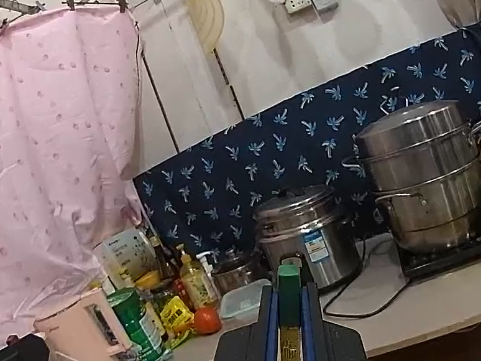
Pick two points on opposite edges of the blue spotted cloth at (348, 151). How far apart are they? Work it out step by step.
Real size: about 52.0 cm
Edge pixels: (320, 85), (382, 231)
Apparent size = sqrt((382 - 320)^2 + (231 - 85)^2) = 159 px
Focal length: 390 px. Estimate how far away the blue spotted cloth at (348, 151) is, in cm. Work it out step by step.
Distance from the camera = focal length * real size / apparent size = 390 * 52.0 / 159 = 127.5 cm
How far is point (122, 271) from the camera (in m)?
1.04
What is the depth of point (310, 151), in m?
1.21
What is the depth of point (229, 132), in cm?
125.0
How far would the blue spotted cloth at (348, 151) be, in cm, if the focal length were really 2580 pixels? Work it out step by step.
Distance from the camera = focal length * real size / apparent size = 2580 * 52.0 / 159 = 843.8 cm
